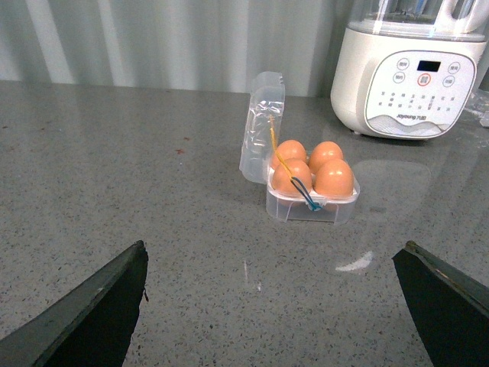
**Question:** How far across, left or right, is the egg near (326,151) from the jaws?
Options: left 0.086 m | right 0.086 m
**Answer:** right 0.086 m

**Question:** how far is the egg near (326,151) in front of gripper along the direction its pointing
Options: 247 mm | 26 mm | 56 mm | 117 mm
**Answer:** 247 mm

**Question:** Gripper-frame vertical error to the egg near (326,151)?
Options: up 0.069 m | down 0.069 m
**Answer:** down 0.069 m

